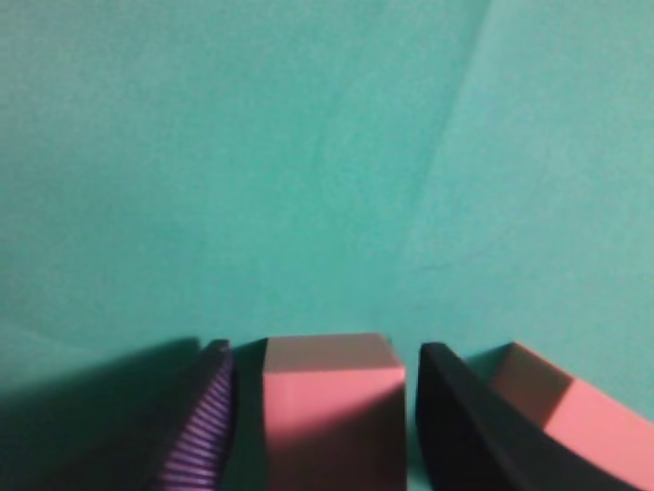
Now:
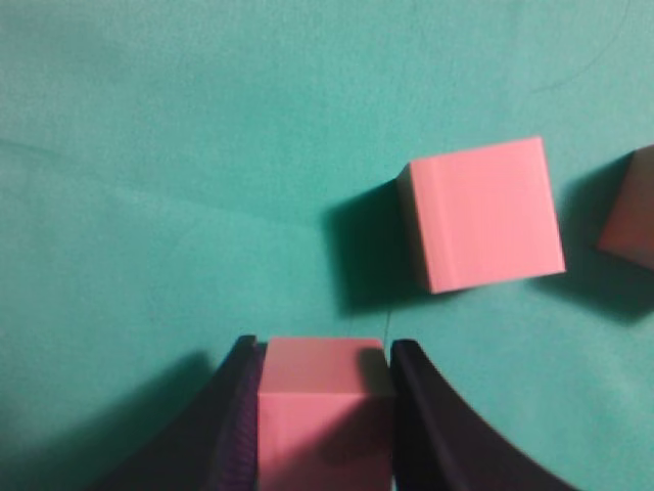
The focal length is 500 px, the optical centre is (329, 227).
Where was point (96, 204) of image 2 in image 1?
out of view
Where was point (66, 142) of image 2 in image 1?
out of view
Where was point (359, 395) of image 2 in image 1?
moved
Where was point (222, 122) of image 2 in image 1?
[79, 248]
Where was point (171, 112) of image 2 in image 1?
[19, 227]
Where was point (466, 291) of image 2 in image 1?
hidden
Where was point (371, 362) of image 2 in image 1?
on the gripper
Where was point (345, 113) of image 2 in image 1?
[222, 260]
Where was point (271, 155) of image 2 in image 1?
[131, 295]
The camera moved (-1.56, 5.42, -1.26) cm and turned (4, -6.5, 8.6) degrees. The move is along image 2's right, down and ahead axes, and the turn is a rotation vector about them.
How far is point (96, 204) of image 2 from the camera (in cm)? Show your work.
In image 1: out of view, so can't triangulate
Estimated depth ≈ 14.9 cm
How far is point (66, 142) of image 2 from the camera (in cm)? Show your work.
In image 1: out of view, so can't triangulate
Estimated depth ≈ 15.0 cm
